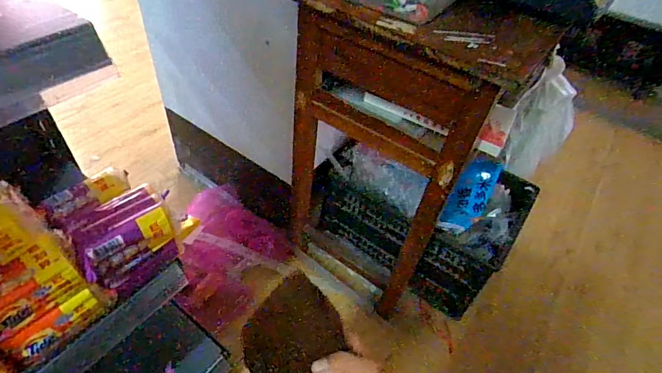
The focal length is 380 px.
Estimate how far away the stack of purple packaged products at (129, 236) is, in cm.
52.9
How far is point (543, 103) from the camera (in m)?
0.858
